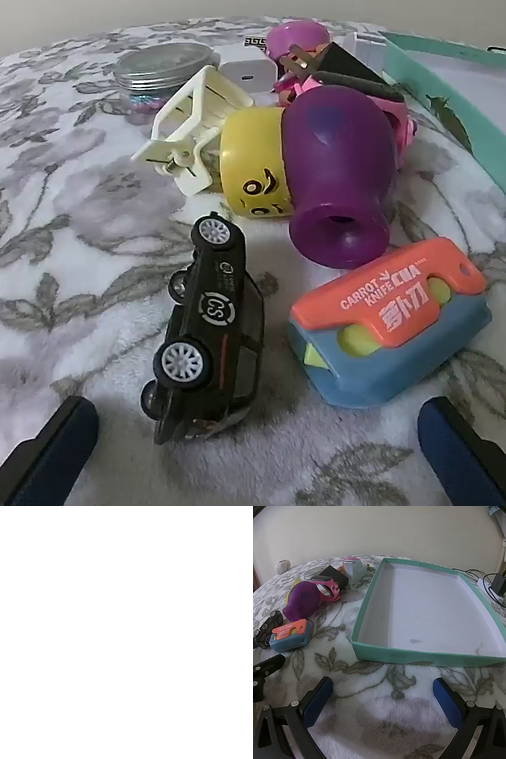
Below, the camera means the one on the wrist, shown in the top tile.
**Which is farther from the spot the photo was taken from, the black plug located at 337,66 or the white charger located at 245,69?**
The white charger.

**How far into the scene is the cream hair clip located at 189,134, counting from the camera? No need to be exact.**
Approximately 148 millimeters.

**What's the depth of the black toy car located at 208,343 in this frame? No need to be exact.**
Approximately 92 millimeters.

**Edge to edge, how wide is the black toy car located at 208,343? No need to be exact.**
Approximately 26 millimeters.

